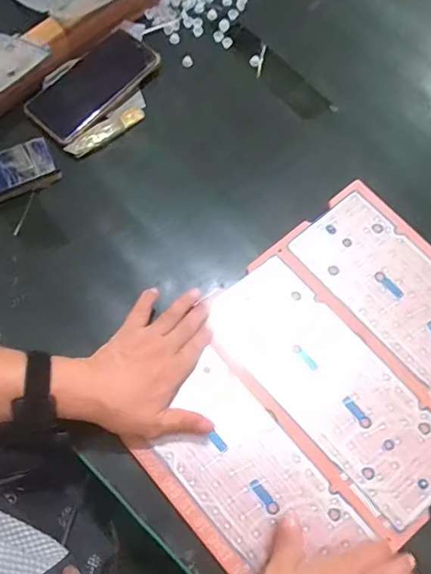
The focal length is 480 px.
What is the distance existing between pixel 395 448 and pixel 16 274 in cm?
42.4

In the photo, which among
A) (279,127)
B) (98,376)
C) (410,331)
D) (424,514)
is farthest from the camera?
(279,127)

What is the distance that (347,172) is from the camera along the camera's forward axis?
0.615 m

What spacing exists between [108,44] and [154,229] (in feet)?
0.844

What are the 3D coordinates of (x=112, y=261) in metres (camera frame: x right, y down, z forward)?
(-0.114, -0.022, 0.517)

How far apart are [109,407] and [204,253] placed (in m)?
0.213

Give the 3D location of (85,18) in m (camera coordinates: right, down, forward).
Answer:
(-0.158, -0.309, 0.598)

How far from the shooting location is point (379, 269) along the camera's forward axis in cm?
53.7

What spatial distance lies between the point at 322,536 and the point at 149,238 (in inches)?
13.62

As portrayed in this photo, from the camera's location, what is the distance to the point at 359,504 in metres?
0.439

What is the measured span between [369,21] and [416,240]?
0.310 metres

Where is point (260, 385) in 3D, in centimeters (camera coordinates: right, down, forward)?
(4.2, 10.3, 47.4)

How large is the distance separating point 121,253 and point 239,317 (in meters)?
0.147

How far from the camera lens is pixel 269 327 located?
1.620 ft

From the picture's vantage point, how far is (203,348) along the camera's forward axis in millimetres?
475

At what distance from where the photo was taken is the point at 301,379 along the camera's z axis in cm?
48.0

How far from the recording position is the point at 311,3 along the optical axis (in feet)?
2.218

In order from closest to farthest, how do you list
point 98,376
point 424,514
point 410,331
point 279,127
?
1. point 98,376
2. point 424,514
3. point 410,331
4. point 279,127

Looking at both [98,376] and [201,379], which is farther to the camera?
[201,379]

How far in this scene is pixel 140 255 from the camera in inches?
20.61

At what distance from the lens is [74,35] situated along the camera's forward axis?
1.961ft
